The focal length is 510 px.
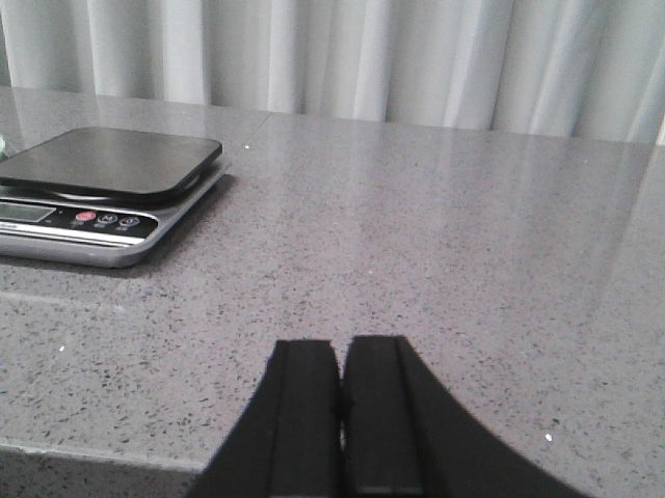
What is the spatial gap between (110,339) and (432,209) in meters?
0.290

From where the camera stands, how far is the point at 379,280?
33.0 cm

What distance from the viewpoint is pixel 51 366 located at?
0.774 ft

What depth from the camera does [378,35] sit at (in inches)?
27.84

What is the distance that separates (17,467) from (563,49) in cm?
74.8

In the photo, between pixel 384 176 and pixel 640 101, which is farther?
pixel 640 101

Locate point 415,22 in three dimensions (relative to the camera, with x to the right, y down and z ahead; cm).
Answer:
(11.9, -29.7, 71.2)

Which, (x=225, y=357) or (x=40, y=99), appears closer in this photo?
(x=225, y=357)

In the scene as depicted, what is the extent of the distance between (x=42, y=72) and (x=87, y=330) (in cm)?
67.8

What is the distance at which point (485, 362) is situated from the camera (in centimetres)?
26.1

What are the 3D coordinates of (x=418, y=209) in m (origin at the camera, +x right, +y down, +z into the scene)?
(0.078, -0.025, 0.449)

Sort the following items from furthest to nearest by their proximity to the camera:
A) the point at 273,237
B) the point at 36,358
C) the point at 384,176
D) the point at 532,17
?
the point at 532,17 > the point at 384,176 > the point at 273,237 > the point at 36,358

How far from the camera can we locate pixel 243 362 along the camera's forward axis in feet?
0.813

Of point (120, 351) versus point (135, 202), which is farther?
point (135, 202)

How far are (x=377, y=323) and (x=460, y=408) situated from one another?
206 millimetres

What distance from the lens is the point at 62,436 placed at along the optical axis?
20.1 cm

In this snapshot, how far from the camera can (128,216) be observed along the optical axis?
0.338 metres

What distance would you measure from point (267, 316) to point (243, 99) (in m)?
0.568

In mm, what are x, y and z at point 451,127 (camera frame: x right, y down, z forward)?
(181, -163, 759)

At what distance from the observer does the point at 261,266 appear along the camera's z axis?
13.18 inches

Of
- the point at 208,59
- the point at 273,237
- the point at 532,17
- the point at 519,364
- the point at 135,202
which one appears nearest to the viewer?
the point at 519,364

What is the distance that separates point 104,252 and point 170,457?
0.479 ft

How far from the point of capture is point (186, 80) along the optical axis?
76.4 cm
